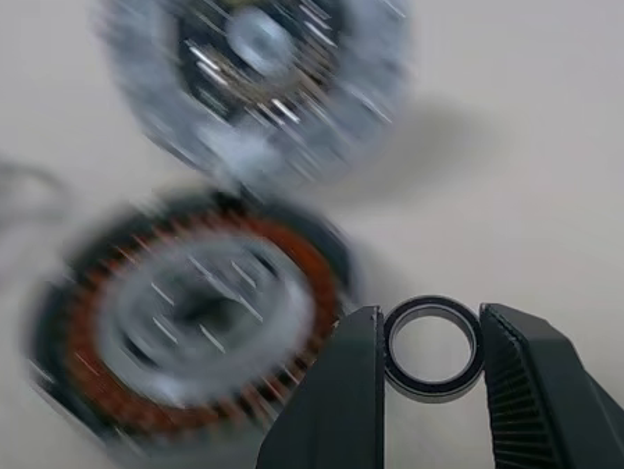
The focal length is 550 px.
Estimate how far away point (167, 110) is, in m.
0.175
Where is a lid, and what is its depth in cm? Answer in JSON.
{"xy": [257, 36], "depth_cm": 17.3}
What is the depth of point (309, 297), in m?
0.161
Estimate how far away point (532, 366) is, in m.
0.074
